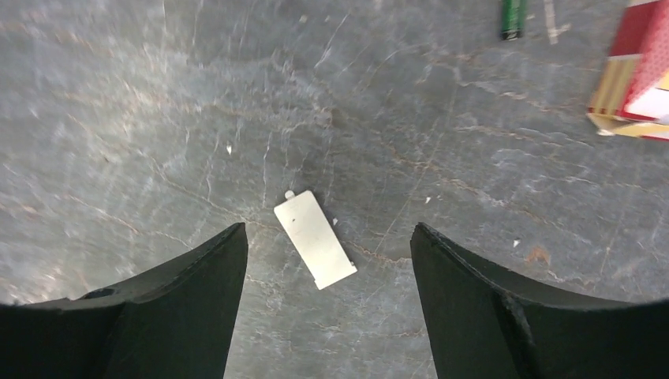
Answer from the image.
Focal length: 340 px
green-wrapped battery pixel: (512, 18)
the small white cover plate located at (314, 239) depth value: 7.9 inches
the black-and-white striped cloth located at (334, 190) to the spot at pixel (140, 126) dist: not in the image
